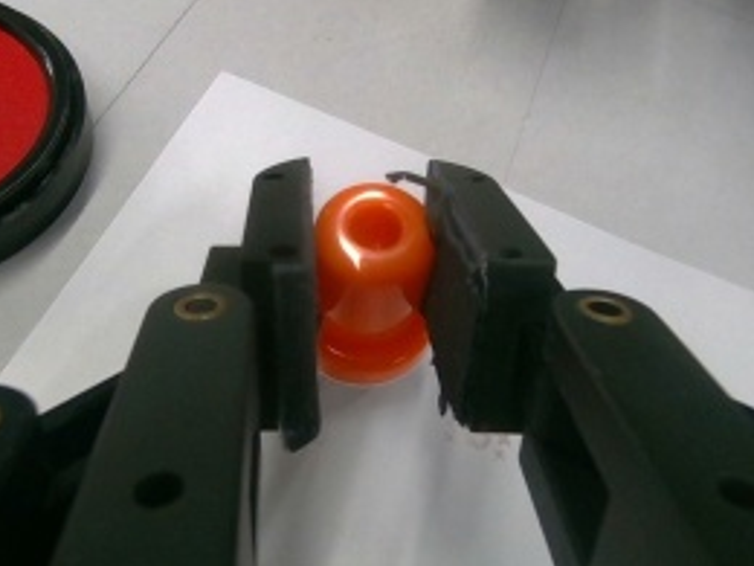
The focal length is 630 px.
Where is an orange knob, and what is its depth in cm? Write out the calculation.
Position in the image: (372, 239)
Opposite edges: (375, 184), (375, 381)
Size in pixels = 381 - 184 = 197 px
Actual size ~ 3.2 cm
Depth = focal length * actual size / size in pixels = 630 * 3.2 / 197 = 10.2 cm
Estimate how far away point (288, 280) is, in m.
0.075
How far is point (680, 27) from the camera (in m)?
0.188
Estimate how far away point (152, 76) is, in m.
0.151
